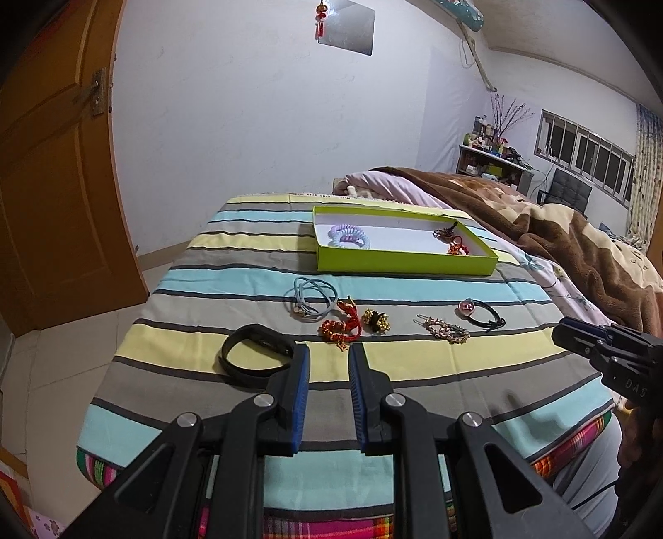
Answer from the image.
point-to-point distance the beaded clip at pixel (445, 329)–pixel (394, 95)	177.3 centimeters
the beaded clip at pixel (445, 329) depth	24.4 centimeters
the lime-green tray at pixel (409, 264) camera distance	31.3 centimeters
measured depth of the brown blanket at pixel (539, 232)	60.8 centimeters
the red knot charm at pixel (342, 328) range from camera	23.3 centimeters
